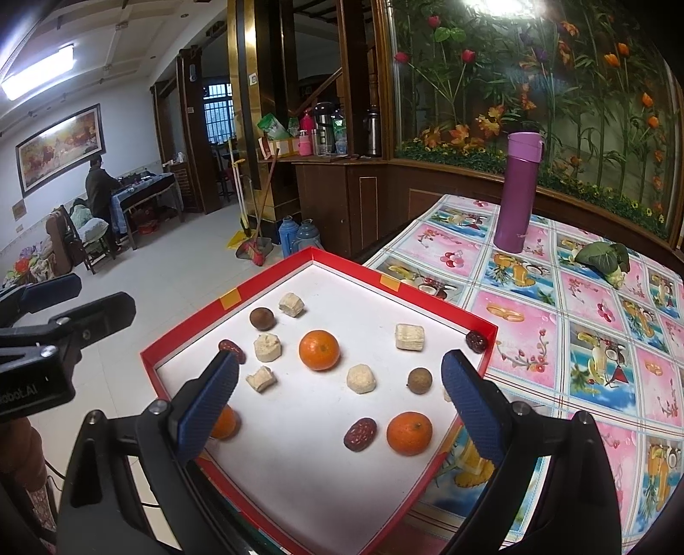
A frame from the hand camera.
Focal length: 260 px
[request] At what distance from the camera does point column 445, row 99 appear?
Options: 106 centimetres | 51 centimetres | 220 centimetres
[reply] 106 centimetres
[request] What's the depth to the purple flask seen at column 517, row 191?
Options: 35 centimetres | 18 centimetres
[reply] 35 centimetres
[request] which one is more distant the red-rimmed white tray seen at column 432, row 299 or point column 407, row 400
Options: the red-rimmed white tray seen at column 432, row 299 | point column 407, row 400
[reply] the red-rimmed white tray seen at column 432, row 299
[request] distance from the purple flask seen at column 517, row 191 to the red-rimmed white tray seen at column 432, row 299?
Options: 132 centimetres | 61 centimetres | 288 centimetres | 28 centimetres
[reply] 28 centimetres
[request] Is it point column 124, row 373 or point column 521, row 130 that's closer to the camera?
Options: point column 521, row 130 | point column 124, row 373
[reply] point column 521, row 130
